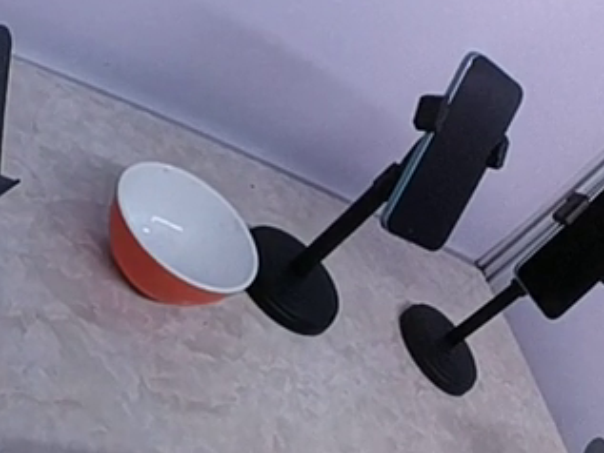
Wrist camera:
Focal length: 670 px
<question>What's the camera-distance offset of the spot at pixel (515, 259) beyond the spot at pixel (580, 132)?</question>
<answer>14.2 centimeters</answer>
<question>What's the camera-distance offset of the spot at pixel (324, 155) beyond the spot at pixel (538, 252)?</question>
<answer>21.3 centimeters</answer>
<question>What's the camera-distance offset of the spot at pixel (532, 383) beyond the spot at pixel (233, 14)?</question>
<answer>23.6 centimeters</answer>
<question>Tell me the distance from the camera to the spot at pixel (159, 86).</question>
<answer>67.0 centimeters</answer>
<question>Please determine how far apart the spot at pixel (159, 86) and the spot at pixel (515, 259) are.</question>
<answer>65.0 centimeters</answer>
<question>How far do you reckon the spot at pixel (233, 14) is from the spot at pixel (580, 132)?</question>
<answer>54.4 centimeters</answer>
